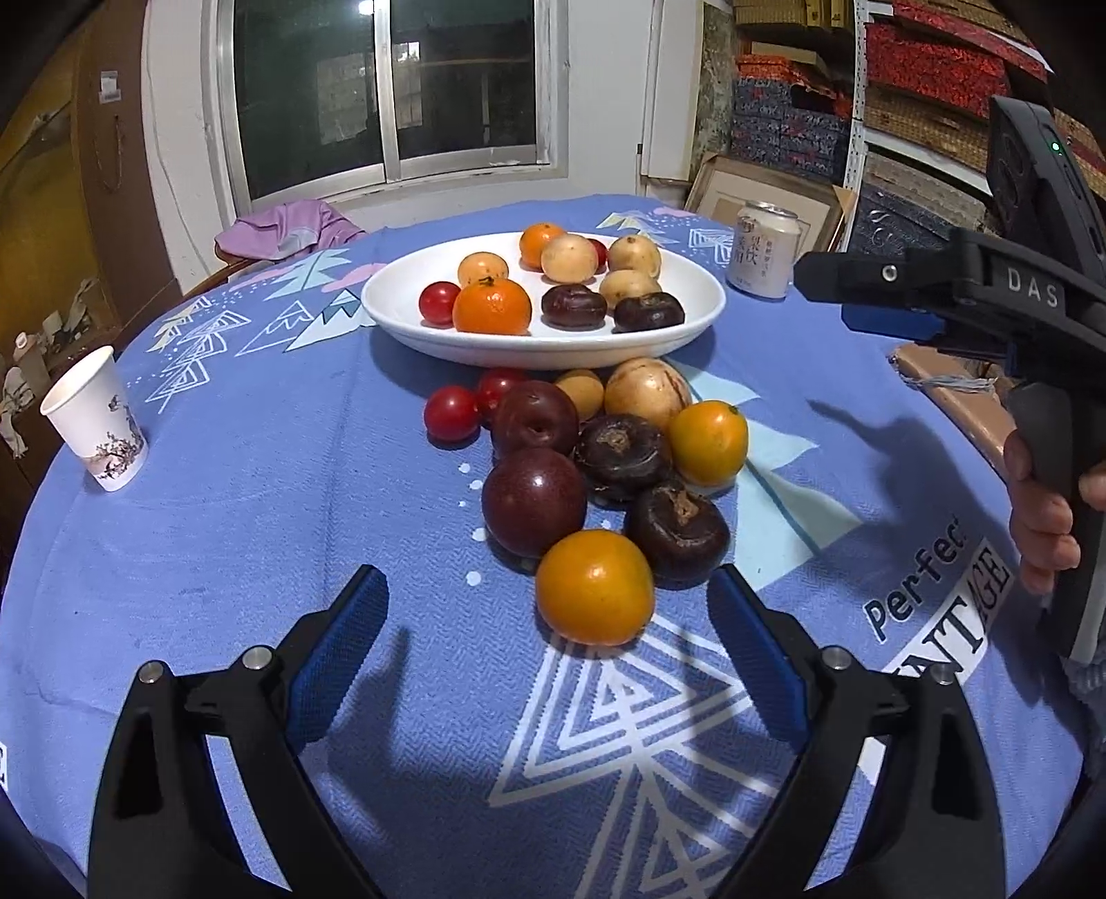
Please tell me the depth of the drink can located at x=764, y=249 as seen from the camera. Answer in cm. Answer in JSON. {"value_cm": 31.9}
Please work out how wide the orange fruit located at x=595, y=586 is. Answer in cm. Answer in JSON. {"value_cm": 3.6}
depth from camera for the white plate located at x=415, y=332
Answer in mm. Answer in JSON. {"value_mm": 200}
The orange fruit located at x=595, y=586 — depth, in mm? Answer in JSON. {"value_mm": 119}
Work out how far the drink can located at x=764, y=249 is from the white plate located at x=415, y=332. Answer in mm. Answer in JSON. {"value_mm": 317}
